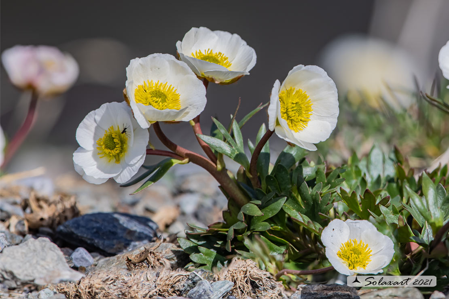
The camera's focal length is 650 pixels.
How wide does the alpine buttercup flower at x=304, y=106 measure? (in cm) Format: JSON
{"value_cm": 2.5}
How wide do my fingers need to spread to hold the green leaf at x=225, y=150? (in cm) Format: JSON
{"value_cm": 0.7}
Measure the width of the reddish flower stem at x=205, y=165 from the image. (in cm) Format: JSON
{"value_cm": 0.3}
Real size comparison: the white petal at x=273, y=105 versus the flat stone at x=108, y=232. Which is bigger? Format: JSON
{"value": "flat stone"}
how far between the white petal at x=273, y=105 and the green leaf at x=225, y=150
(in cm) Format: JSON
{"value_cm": 3.1}
